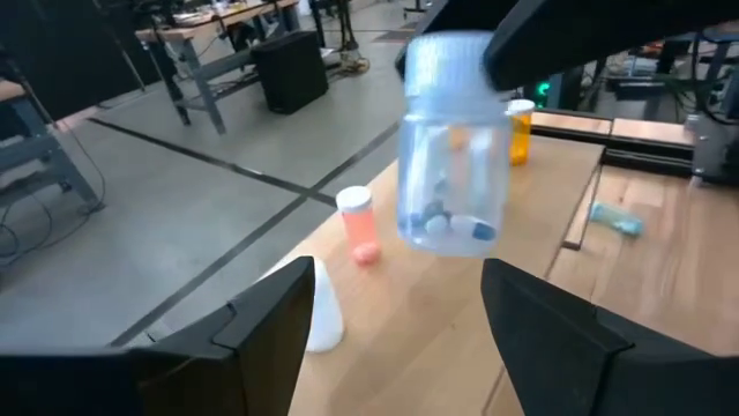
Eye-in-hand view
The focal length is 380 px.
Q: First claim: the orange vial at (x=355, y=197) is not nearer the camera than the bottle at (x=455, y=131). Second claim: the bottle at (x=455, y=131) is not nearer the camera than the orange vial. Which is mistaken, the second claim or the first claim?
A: the second claim
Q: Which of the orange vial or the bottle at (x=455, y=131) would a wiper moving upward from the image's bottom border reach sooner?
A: the orange vial
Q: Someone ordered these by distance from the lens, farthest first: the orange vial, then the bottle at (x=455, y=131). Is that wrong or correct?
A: correct
